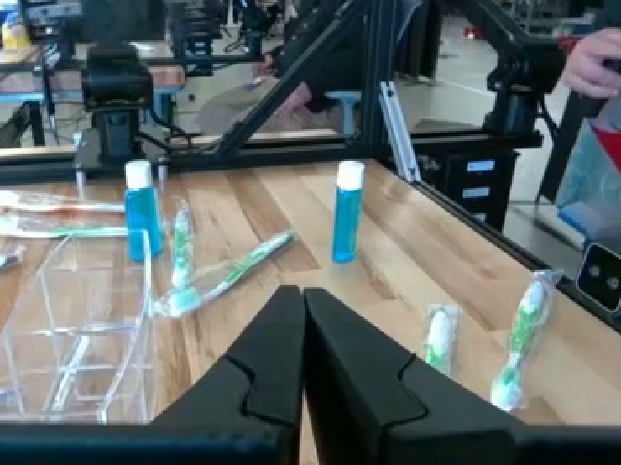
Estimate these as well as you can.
[request] How big is the sideways gap from the hand to the small blue bottle at x=353, y=203, and which way? In inches, please. Format: JSON Use signs: + is right.
[reply] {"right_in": 3.5}
[request] Is the white cap at x=140, y=180 right of the gripper or left of it? Format: JSON
[reply] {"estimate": "left"}
[request] Is the small blue bottle at x=353, y=203 still farther away than 11 inches along the line the tool tip is pointing? Format: JSON
[reply] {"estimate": true}
